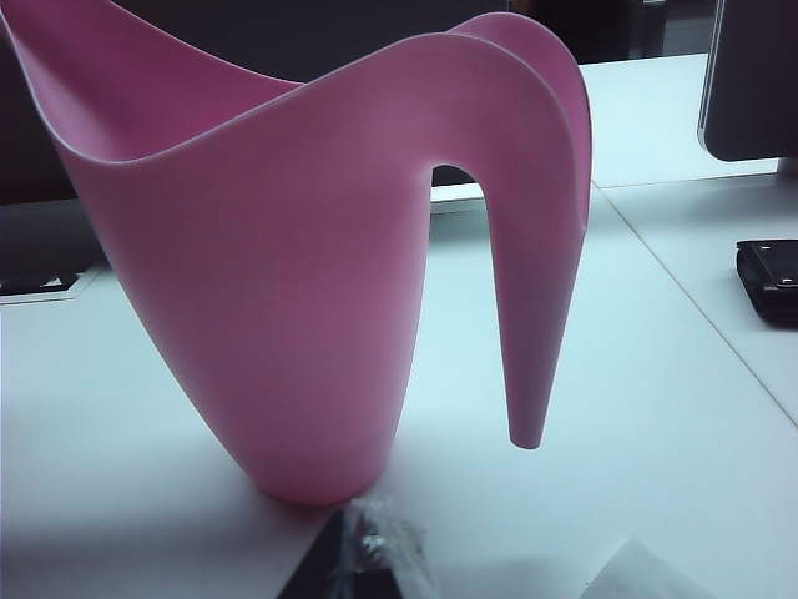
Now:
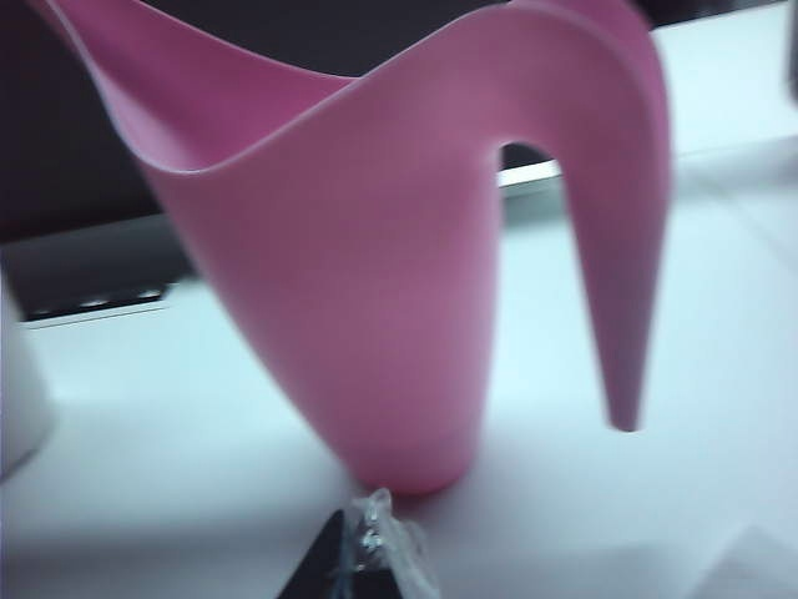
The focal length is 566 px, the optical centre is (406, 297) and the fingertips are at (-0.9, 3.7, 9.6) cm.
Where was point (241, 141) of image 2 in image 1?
[173, 136]
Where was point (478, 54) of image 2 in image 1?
[413, 78]
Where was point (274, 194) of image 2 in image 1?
[204, 193]
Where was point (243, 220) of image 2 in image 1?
[169, 217]
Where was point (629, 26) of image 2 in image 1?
[558, 69]
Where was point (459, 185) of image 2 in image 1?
[386, 201]
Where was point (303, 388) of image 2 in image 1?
[215, 394]
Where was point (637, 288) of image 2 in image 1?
[546, 313]
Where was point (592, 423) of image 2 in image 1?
[496, 438]
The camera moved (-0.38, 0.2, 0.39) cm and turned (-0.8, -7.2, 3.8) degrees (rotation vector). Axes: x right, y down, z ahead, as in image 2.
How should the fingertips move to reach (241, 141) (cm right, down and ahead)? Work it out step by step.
Match in image 1: (173, 136)
Lens distortion: small
With the camera's turn undone = (173, 136) rotated by (0.8, 7.2, -3.8) degrees = (242, 147)
Shift in y = 147 − 141 = 6 px, too small to triangulate
Depth ≈ 24.1 cm
Right of the camera = (x − centre x) × depth ÷ focal length = (241 − 406) × 24.1 ÷ 566 = -7.0 cm
Down from the camera = (y − centre y) × depth ÷ focal length = (141 − 297) × 24.1 ÷ 566 = -6.6 cm
Offset = (right, down, depth) − fingertips = (-7.0, -6.6, 24.1) − (-0.9, 3.7, 9.6) = (-6.1, -10.3, 14.5) cm
Between the fingers? no
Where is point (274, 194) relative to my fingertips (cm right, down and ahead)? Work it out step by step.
Match in image 1: (204, 193)
Lens distortion: small
With the camera's turn undone = (204, 193) rotated by (0.8, 7.2, -3.8) degrees = (274, 200)
Shift in y = 200 − 194 = 6 px, too small to triangulate
Depth ≈ 16.8 cm
Right of the camera = (x − centre x) × depth ÷ focal length = (274 − 406) × 16.8 ÷ 566 = -3.9 cm
Down from the camera = (y − centre y) × depth ÷ focal length = (194 − 297) × 16.8 ÷ 566 = -3.1 cm
Offset = (right, down, depth) − fingertips = (-3.9, -3.1, 16.8) − (-0.9, 3.7, 9.6) = (-3.0, -6.8, 7.2) cm
Between the fingers? no
